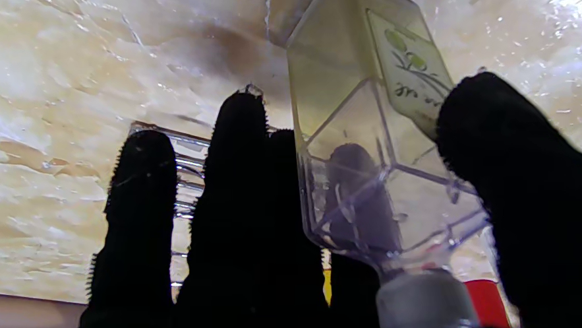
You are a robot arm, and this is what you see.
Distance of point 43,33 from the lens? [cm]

approx. 16.1 centimetres

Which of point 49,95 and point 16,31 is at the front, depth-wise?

point 16,31

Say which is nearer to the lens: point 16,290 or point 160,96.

point 160,96

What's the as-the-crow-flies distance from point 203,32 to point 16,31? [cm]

approx. 8.4 centimetres

